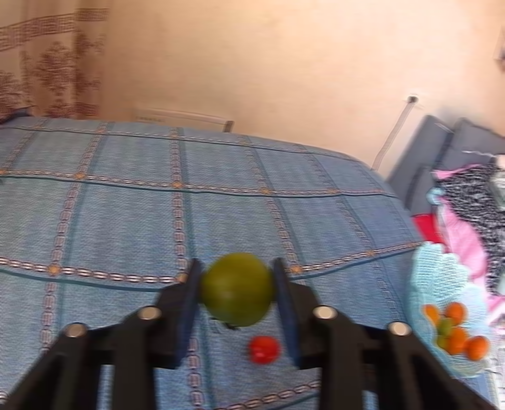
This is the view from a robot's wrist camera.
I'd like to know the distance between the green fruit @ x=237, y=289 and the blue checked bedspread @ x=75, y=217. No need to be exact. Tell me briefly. It's about 211 mm.
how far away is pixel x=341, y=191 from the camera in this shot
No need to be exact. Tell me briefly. Approximately 419 mm.
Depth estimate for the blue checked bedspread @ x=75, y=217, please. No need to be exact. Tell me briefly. That's 215 mm.
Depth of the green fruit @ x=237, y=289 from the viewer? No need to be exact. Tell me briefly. About 103 mm.
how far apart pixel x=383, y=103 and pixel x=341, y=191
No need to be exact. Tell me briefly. 1018 mm or so.
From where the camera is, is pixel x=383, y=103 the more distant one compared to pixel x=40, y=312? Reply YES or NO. YES.
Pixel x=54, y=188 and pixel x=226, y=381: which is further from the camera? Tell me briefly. Pixel x=54, y=188 is further.
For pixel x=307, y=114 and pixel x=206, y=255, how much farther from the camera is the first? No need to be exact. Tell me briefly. About 858 mm further away.
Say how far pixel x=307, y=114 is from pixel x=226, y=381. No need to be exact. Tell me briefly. approx 1131 mm
